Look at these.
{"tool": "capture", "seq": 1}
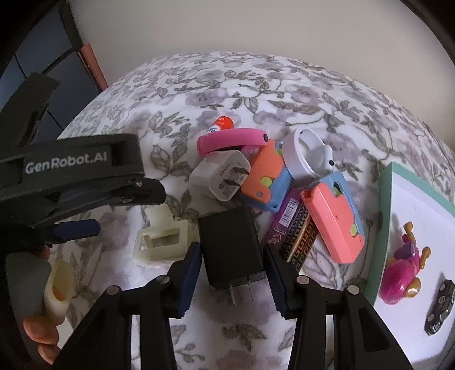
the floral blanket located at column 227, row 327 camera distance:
0.11 meters
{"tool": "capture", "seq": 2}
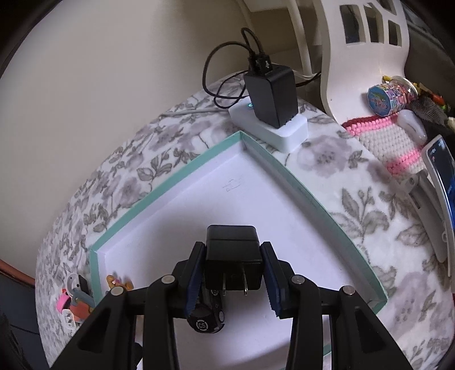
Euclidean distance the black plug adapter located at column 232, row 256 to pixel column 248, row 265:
0.01 meters
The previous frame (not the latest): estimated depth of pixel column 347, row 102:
0.22 meters
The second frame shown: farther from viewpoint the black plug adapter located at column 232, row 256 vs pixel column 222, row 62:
Pixel column 222, row 62
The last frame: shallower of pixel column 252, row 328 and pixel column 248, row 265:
Pixel column 248, row 265
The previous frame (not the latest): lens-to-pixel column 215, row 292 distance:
0.13 meters
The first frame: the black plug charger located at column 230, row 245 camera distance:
0.11 meters
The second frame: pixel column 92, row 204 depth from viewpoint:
0.32 meters
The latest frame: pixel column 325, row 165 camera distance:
0.17 meters
